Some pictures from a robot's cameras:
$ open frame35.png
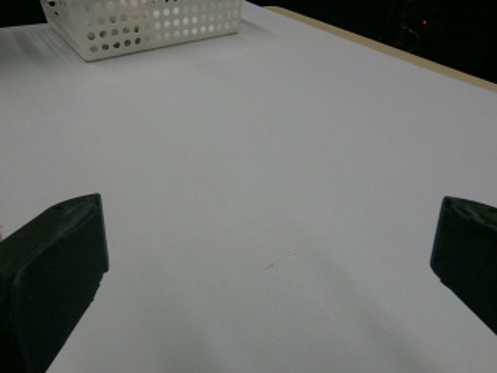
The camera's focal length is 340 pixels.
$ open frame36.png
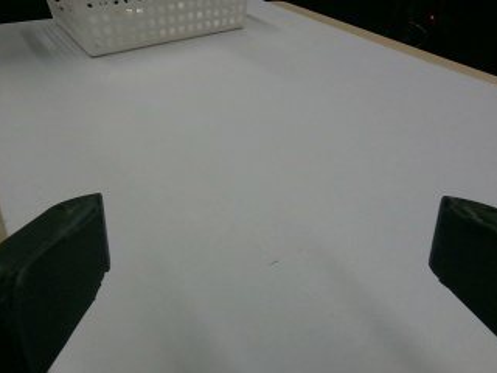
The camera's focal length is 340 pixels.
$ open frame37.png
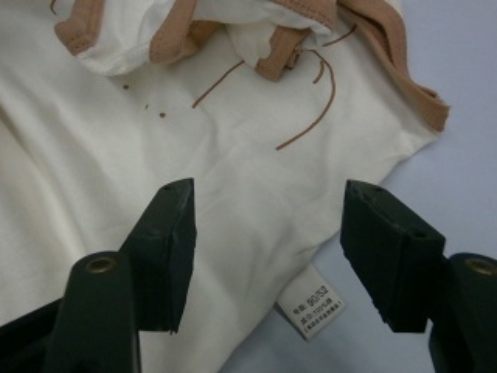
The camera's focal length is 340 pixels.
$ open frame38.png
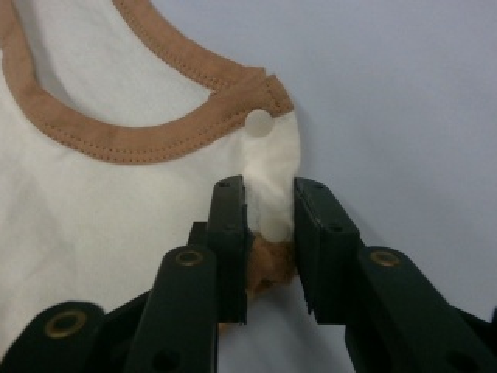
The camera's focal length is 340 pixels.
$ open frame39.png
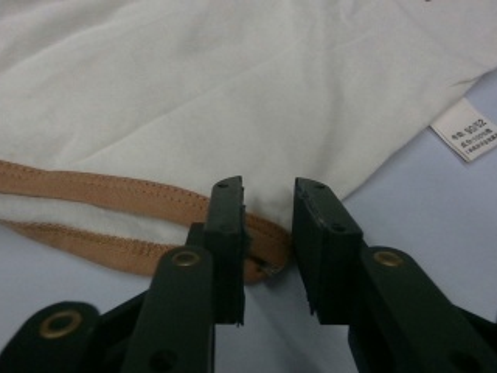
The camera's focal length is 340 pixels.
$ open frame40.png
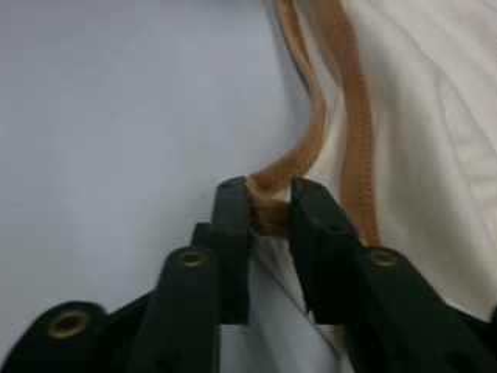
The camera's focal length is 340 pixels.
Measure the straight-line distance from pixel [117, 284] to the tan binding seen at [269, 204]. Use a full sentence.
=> Taking depth into account, pixel [117, 284] and the tan binding seen at [269, 204] are 5.2 centimetres apart.
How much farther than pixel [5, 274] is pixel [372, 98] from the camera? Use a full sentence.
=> Measured from the camera, pixel [372, 98] sits behind pixel [5, 274] by 3.3 centimetres.
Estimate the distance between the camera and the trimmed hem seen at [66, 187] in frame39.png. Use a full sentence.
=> Relative to the camera, the trimmed hem seen at [66, 187] in frame39.png sits at a depth of 11.7 centimetres.
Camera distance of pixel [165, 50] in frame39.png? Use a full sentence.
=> By my estimate, pixel [165, 50] in frame39.png is 16.1 centimetres from the camera.
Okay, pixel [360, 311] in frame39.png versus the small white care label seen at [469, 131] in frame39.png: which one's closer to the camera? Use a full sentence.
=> Comparing pixel [360, 311] in frame39.png with the small white care label seen at [469, 131] in frame39.png, the nearer to the camera is pixel [360, 311] in frame39.png.
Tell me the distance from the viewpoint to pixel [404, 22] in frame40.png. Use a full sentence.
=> By my estimate, pixel [404, 22] in frame40.png is 15.1 centimetres from the camera.
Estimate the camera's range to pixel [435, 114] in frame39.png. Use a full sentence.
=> From where the picture was taken, pixel [435, 114] in frame39.png is about 14.7 centimetres away.
